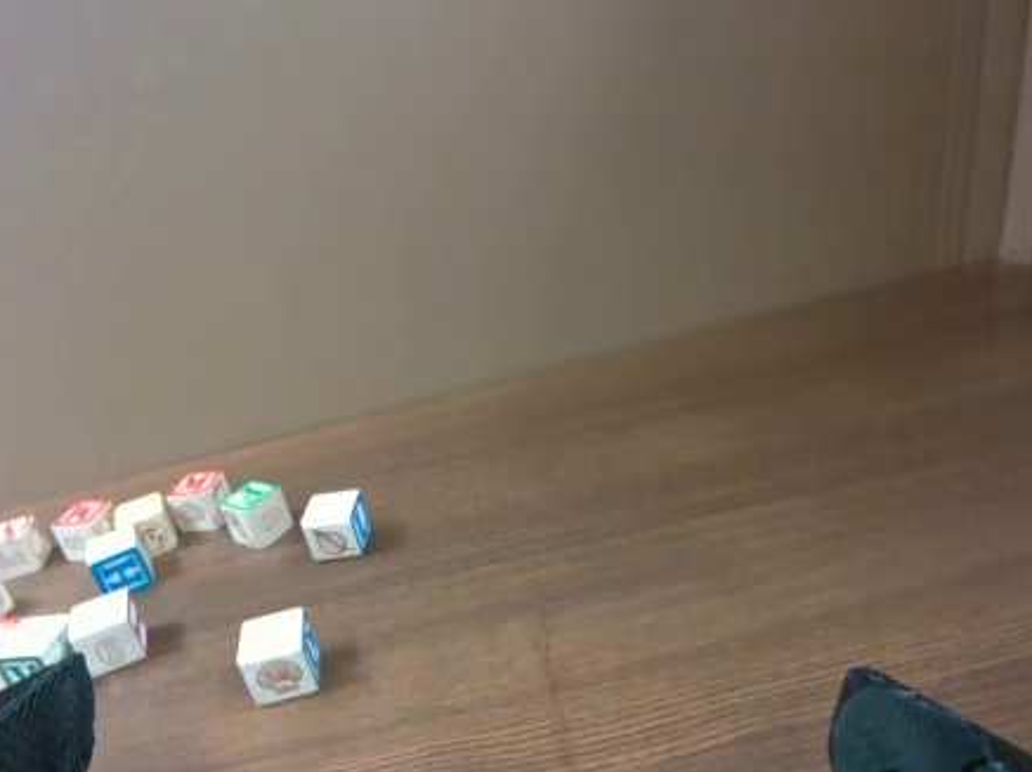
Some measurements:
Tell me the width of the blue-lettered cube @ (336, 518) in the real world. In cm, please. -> 4.0
